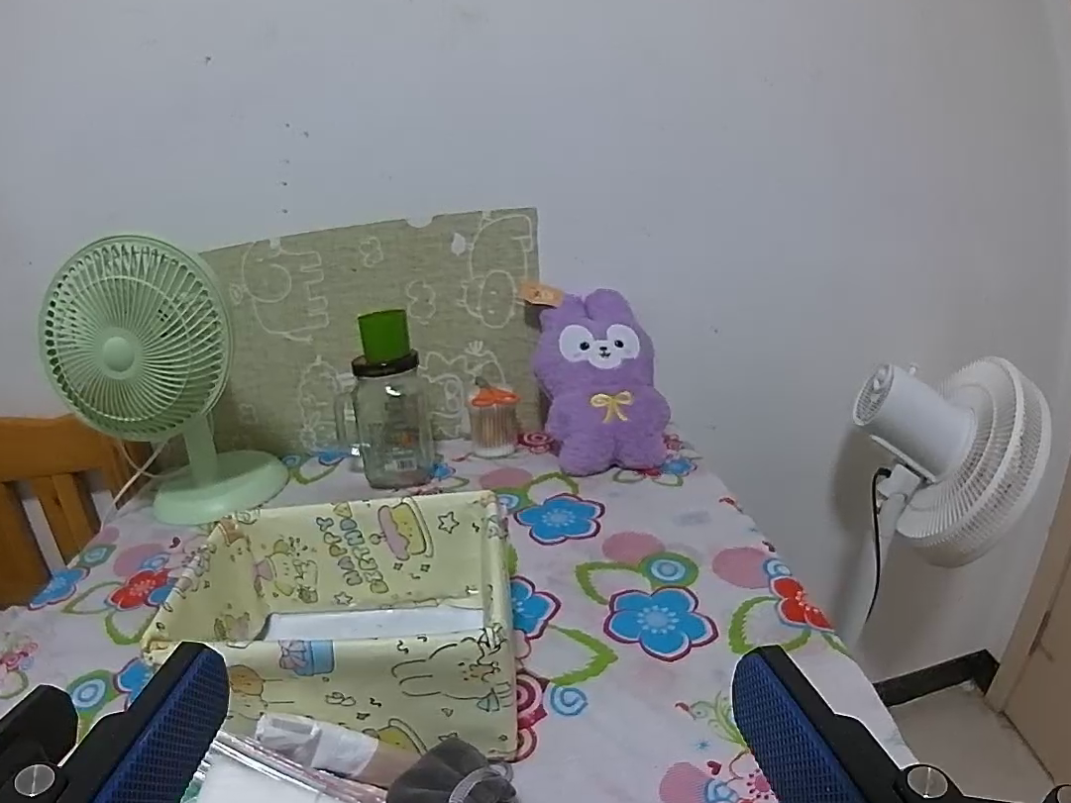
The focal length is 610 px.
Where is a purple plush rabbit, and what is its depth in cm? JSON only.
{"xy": [590, 357], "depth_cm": 65.0}
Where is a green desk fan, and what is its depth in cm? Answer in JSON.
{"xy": [134, 322], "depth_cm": 49.4}
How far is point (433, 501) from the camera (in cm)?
41.2
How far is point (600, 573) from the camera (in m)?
0.481
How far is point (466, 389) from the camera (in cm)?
77.1
